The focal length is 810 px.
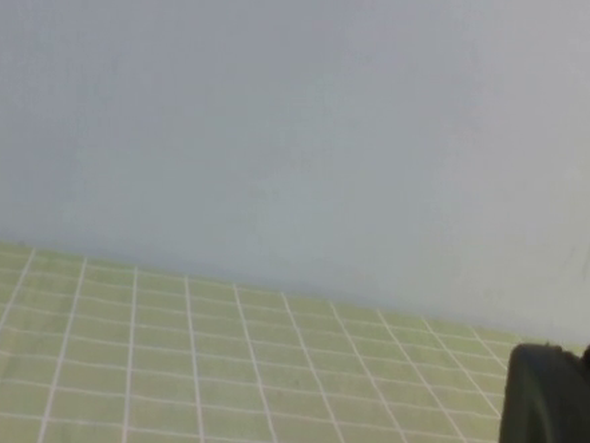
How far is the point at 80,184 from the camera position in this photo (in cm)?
75.5

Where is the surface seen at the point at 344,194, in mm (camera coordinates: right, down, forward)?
(48, -26, 783)

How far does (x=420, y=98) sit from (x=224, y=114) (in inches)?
7.20

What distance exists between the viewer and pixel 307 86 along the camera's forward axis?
74.3cm

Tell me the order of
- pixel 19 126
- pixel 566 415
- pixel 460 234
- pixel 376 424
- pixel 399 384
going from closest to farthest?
pixel 566 415 → pixel 376 424 → pixel 399 384 → pixel 19 126 → pixel 460 234

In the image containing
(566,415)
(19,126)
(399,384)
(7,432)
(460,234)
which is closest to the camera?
(566,415)

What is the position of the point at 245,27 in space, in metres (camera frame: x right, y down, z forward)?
(-0.044, -0.172, 0.720)

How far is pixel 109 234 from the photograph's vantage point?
0.78 meters

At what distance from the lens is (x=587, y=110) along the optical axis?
77.8cm

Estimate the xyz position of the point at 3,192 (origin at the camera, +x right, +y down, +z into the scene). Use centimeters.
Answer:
(-27.4, -2.8, 75.2)

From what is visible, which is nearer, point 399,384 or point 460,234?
point 399,384

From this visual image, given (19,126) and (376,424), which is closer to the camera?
(376,424)

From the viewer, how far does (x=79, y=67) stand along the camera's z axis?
0.72 meters

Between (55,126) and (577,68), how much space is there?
48.2 cm

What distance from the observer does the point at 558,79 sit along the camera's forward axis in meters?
0.77

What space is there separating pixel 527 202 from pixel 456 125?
11.0 centimetres

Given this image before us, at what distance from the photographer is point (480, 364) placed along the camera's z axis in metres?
0.74

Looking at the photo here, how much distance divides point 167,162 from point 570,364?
0.67 metres

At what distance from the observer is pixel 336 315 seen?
0.78m

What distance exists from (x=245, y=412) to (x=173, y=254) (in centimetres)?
26.9

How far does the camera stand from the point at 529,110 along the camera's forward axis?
0.77m

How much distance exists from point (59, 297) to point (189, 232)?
0.15 m
